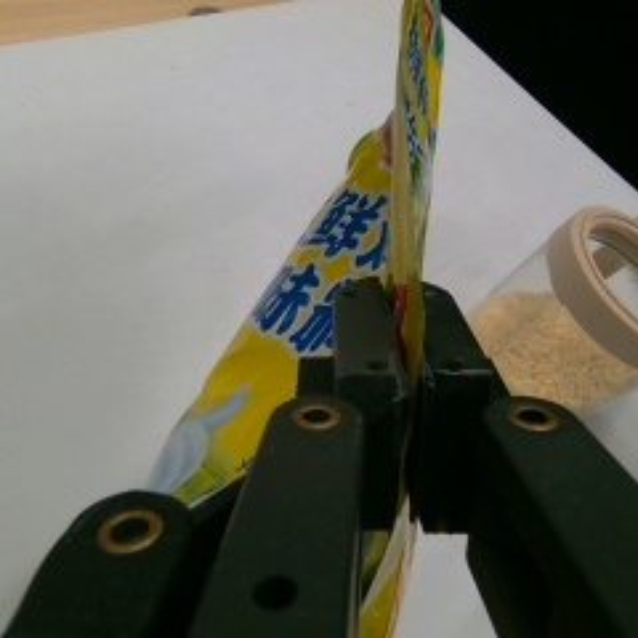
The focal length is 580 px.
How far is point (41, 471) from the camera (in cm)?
19.4
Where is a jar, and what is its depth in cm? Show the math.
Position in the image: (594, 322)
Endpoints: (545, 246), (636, 387)
Size in the image = √((636 − 545)² + (387 − 246)²) = 168 px
Physical size ≈ 7.2 cm
Distance from the camera = focal length × physical size / size in the image = 580 × 7.2 / 168 = 24.9 cm
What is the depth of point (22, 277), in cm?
22.8
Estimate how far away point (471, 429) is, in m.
0.079
